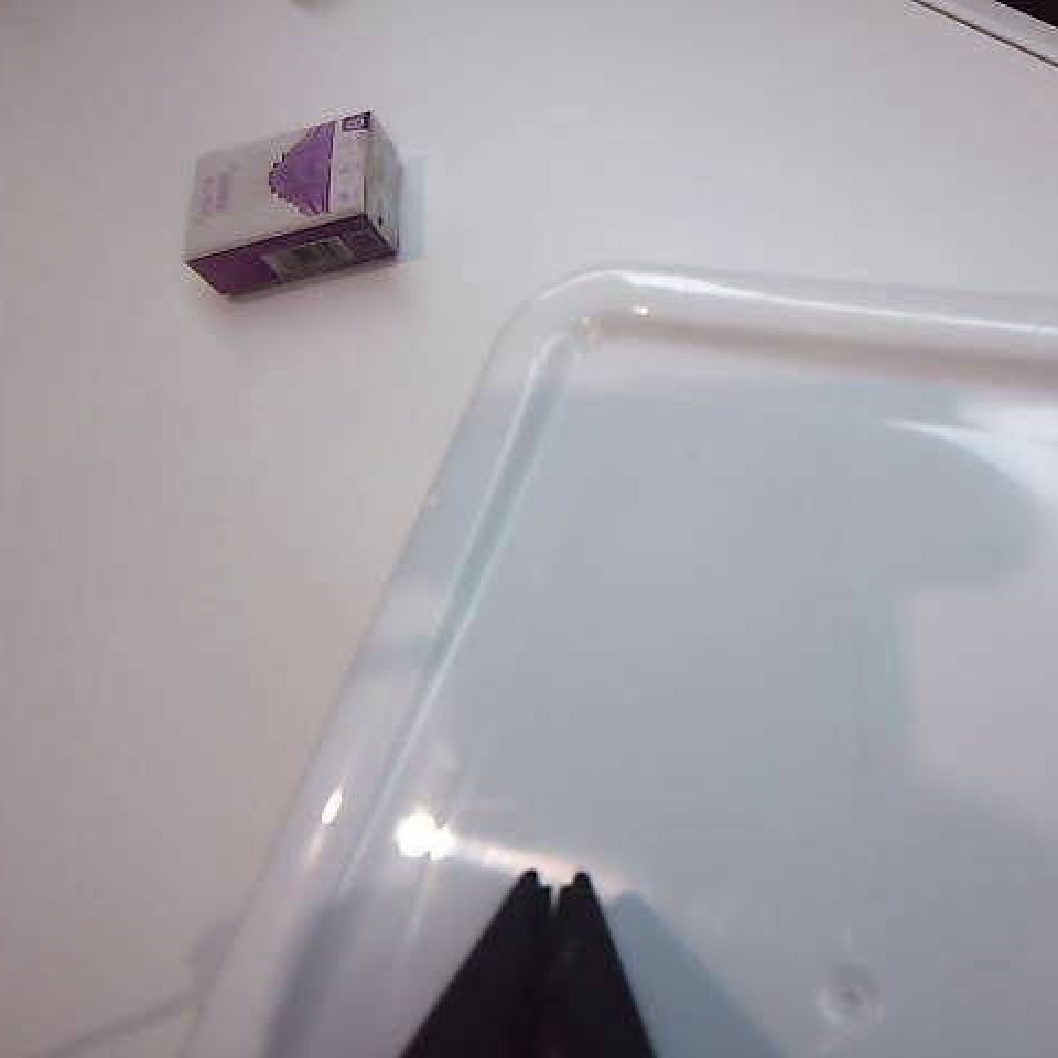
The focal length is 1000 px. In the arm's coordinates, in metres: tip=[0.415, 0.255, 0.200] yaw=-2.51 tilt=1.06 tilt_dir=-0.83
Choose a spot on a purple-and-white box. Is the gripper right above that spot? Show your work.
Purple-and-white box: at (292, 203)
Where the gripper would land: (750, 1009)
Offset right in the picture ≈ -0.161 m
Offset up in the picture ≈ 0.266 m
Picture right, in the arm's axes = (cos(yaw), sin(yaw)) = (cos(-2.51), sin(-2.51)) = (-0.807, -0.590)
Picture up, in the arm's axes = (-sin(yaw), cos(yaw)) = (0.590, -0.807)
Move = offset right × picture right + offset up × picture up = -0.161 × (-0.807, -0.590) + 0.266 × (0.590, -0.807) = (0.287, -0.120) m
New position = tip + move = (0.415, 0.255) + (0.287, -0.120) = (0.702, 0.135) m
Distance to move = √(0.287² + (-0.120)²) = 0.311 m
Lined up (within 0.02 m)? 0.311 ≥ 0.02, so no
